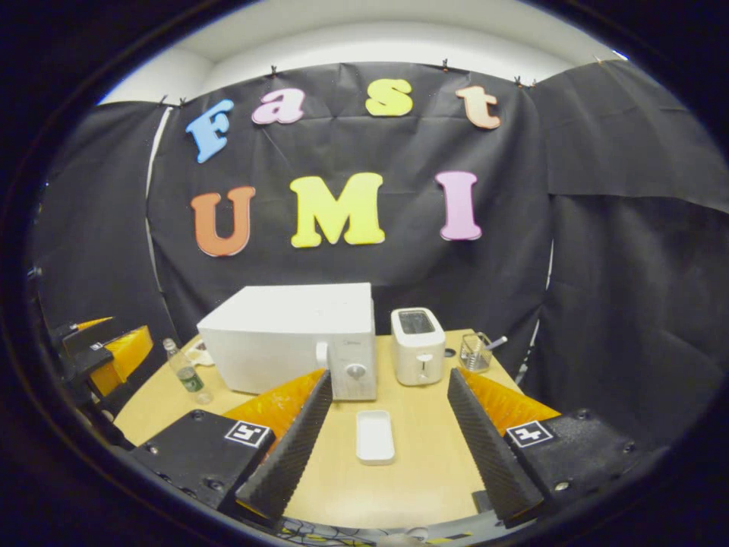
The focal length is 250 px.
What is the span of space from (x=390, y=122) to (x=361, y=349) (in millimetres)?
950

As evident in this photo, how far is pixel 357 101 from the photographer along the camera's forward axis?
0.796 meters

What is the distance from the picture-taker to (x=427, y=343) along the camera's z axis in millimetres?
560

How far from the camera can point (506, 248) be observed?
2.948 ft

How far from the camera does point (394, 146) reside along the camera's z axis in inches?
33.53

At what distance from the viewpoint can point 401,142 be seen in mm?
845

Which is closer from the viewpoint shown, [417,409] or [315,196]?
[417,409]

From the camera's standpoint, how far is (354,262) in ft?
3.142

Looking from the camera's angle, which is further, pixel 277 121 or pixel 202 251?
pixel 202 251

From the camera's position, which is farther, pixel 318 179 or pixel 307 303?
pixel 318 179

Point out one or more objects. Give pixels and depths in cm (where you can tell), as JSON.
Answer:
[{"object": "plastic bottle", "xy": [186, 376]}, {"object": "small wire basket", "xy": [474, 351]}, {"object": "white rectangular dish", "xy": [375, 437], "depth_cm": 40.7}, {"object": "white toaster", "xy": [418, 346], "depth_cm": 56.0}]

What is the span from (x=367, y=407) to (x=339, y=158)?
0.975m

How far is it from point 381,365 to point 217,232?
34.73 inches

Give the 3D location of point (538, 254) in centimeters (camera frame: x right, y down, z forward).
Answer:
(75.7, -9.9, 86.2)

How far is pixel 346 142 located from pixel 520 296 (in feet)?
3.485

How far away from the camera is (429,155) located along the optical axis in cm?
84.0

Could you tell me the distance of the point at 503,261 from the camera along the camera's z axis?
91.1 cm

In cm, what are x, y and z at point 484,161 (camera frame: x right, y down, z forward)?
(47.7, -52.6, 80.7)
